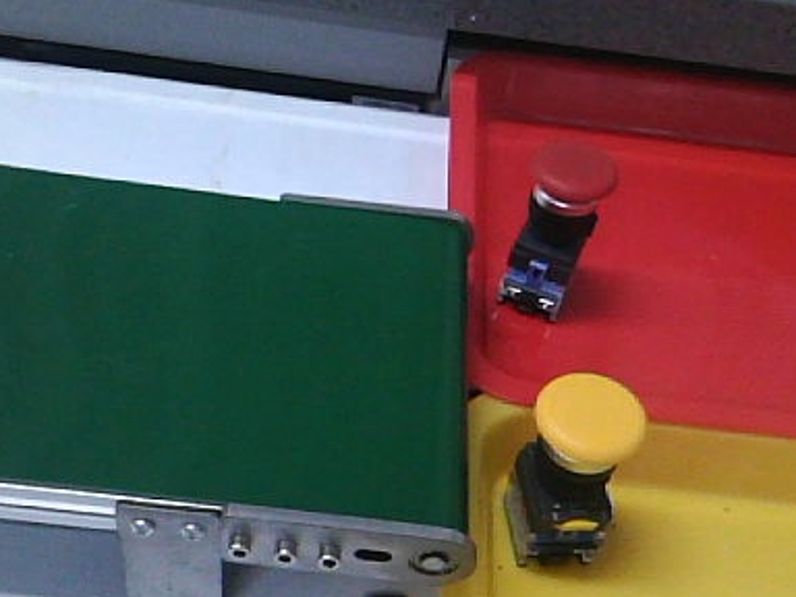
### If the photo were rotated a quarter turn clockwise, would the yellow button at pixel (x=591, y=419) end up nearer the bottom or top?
Bottom

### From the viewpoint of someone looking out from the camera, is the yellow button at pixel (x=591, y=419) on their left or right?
Right

